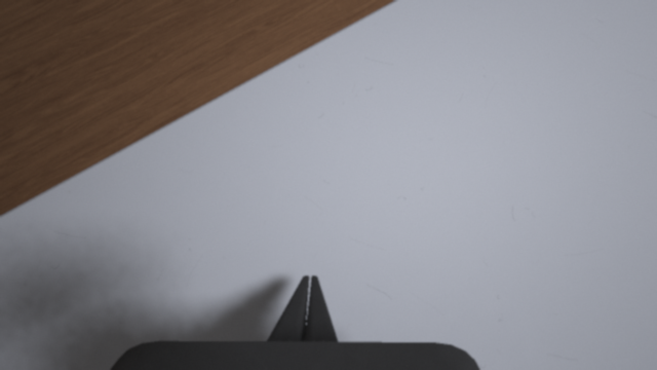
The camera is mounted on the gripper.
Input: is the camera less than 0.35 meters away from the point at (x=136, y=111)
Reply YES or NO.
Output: NO
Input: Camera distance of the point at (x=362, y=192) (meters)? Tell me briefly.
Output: Estimated at 0.178 meters.
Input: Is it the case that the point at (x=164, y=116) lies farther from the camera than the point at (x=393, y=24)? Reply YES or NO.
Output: YES
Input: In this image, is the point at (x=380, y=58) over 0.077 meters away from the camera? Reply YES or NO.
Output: YES
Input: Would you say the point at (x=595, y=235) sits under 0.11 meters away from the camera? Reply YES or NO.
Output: NO
